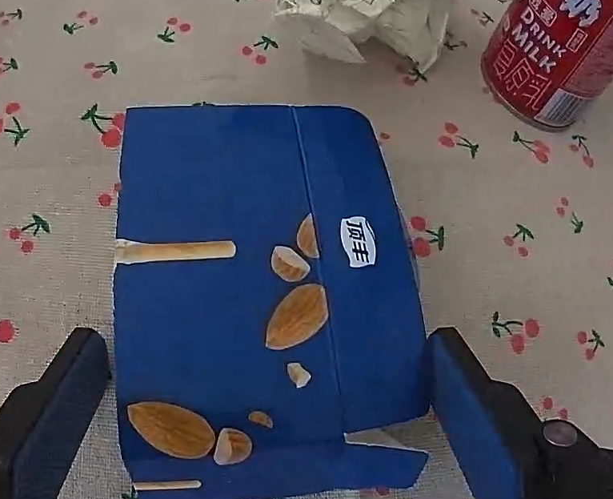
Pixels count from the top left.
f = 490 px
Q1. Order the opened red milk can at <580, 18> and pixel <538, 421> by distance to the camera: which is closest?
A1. pixel <538, 421>

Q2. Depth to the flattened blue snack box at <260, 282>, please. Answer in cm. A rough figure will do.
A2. 10 cm

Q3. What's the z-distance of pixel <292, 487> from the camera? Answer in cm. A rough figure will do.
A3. 10 cm

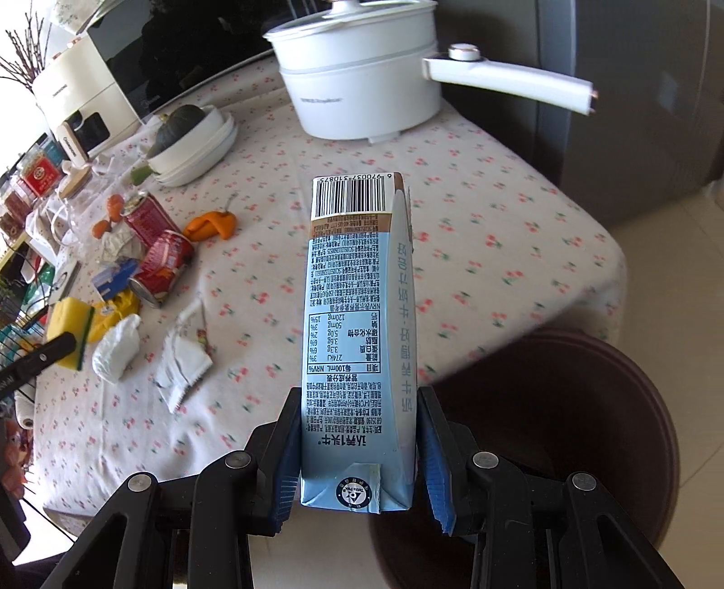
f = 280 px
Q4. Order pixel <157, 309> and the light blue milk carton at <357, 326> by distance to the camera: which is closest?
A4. the light blue milk carton at <357, 326>

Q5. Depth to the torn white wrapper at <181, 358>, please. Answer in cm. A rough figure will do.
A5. 26 cm

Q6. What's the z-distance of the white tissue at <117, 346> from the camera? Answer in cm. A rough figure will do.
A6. 26 cm

